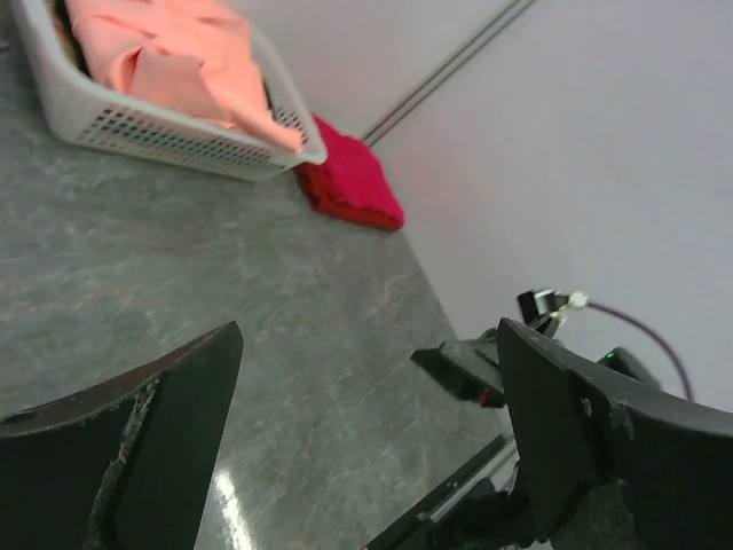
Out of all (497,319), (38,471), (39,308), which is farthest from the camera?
(497,319)

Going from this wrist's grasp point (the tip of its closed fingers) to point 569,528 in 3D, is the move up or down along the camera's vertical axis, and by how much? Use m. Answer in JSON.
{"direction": "down", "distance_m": 0.036}

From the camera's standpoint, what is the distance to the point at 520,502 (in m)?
0.522

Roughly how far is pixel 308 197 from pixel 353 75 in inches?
11.51

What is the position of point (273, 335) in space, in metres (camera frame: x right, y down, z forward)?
(-0.116, 0.068, 0.523)

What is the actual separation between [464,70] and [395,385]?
2.208 feet

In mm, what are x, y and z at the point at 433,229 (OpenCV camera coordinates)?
(130, -101, 965)

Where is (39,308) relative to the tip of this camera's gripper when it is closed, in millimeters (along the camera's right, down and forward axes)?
(-261, 7, 200)

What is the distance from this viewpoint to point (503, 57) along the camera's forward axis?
0.888 m

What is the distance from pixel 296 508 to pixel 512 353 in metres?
0.371

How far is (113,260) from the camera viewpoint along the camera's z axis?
41.9 cm

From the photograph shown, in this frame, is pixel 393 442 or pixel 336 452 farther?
pixel 393 442

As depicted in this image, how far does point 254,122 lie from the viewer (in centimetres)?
48.0

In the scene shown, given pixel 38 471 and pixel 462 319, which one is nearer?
pixel 38 471

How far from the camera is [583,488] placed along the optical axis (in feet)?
0.291

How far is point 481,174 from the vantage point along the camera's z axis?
91.1 cm

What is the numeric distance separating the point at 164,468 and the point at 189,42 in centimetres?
54.0

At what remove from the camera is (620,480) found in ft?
0.249

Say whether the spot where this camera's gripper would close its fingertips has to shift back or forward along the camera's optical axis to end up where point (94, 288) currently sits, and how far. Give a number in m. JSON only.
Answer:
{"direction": "forward", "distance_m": 0.242}

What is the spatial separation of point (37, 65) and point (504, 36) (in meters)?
0.798

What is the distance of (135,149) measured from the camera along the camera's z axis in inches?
18.88

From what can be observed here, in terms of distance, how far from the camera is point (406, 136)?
1015 millimetres

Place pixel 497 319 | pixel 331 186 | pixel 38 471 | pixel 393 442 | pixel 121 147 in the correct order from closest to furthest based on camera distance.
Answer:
pixel 38 471, pixel 121 147, pixel 393 442, pixel 331 186, pixel 497 319

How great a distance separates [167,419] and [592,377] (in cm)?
9.3

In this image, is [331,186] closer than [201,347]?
No

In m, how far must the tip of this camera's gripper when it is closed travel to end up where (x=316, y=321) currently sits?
0.454

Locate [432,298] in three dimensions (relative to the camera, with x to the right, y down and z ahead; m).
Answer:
(0.119, 0.044, 0.904)
